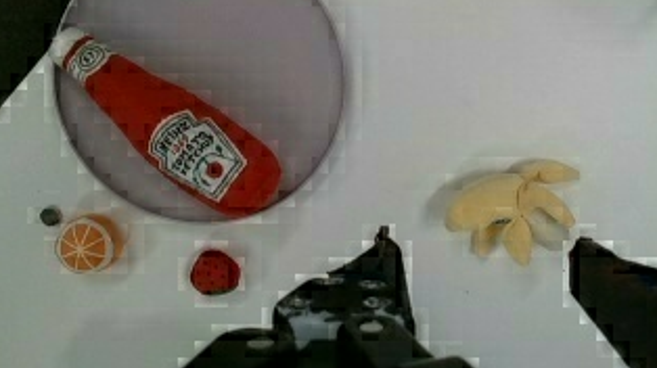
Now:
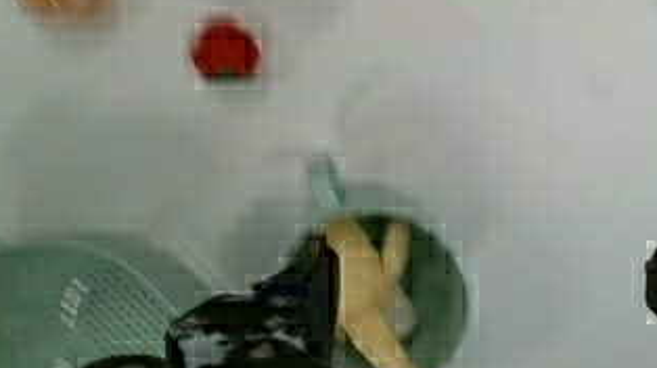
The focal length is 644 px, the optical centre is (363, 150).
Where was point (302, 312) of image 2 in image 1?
on the gripper
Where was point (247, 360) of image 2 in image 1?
on the gripper
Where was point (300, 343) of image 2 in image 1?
on the gripper
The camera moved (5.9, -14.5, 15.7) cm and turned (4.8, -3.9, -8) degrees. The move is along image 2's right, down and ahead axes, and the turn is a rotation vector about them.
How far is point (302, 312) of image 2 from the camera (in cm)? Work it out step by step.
Match in image 1: it moves with the camera, so can't triangulate
Depth ≈ 11.8 cm
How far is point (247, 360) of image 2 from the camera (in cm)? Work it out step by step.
Match in image 1: it moves with the camera, so can't triangulate
Depth ≈ 9.9 cm
